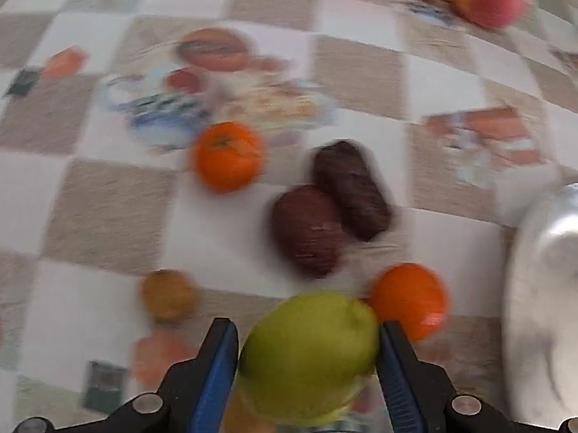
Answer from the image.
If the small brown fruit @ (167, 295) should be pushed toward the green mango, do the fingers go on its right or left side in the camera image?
left
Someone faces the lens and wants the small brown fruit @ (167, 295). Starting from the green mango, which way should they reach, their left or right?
right
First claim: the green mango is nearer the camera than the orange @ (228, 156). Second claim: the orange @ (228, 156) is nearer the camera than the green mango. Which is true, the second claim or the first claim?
the first claim
